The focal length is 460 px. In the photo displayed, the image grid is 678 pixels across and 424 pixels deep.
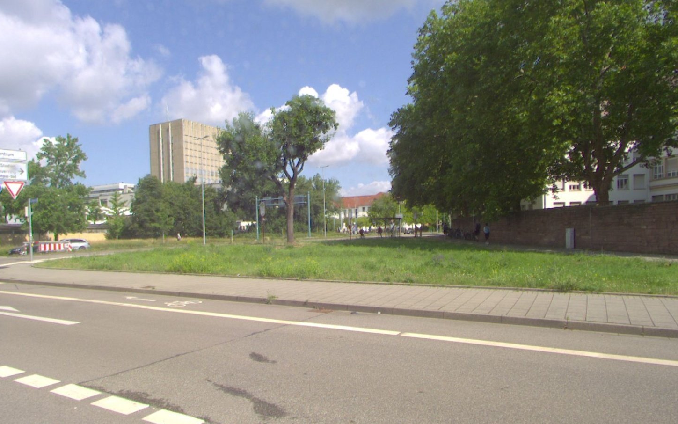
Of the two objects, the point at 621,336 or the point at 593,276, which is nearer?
the point at 621,336

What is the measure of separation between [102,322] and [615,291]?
1035cm

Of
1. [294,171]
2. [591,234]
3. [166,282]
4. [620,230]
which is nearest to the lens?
[166,282]

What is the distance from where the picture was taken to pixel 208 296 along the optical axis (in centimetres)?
1144

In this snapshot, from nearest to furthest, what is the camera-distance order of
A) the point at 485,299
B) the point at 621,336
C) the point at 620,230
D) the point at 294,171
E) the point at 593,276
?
the point at 621,336
the point at 485,299
the point at 593,276
the point at 620,230
the point at 294,171

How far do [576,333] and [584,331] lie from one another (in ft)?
0.64

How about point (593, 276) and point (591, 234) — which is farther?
point (591, 234)

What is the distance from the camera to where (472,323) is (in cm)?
824

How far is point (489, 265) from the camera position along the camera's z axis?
1694 centimetres

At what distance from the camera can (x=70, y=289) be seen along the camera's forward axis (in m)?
13.2

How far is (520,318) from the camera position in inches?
323

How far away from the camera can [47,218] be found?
54900 mm

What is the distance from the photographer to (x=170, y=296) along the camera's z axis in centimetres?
1174

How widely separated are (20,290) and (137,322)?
760 centimetres

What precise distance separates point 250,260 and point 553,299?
485 inches

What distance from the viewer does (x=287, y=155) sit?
113 feet

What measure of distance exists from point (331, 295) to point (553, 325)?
4.77 metres

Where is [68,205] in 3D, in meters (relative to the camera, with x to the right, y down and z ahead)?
(-31.76, -0.76, 51.30)

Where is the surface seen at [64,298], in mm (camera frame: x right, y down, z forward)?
(-7125, 2144, 11260)

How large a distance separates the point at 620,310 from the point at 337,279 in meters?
6.79

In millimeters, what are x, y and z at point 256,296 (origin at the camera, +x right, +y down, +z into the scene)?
(-2013, 1963, 10881)

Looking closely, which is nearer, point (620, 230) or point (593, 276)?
point (593, 276)

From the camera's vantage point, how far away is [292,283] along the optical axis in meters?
13.1
